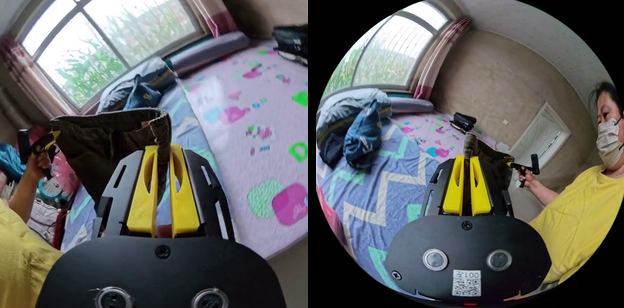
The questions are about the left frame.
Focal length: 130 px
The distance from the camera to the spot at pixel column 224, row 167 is 0.479 m.
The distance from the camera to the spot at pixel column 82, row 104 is 1.883 m.
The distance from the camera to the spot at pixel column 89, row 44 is 1.304 m.
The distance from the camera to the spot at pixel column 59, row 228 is 0.717 m.
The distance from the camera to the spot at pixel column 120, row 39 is 1.307 m.
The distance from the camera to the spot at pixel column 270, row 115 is 0.453 m.
